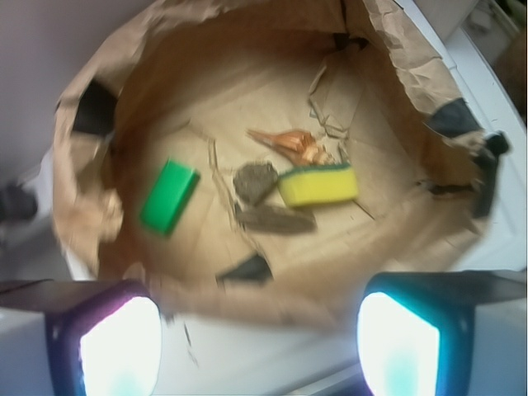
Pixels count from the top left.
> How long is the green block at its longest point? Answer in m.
0.060
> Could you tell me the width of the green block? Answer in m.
0.032
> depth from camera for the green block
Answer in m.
0.233
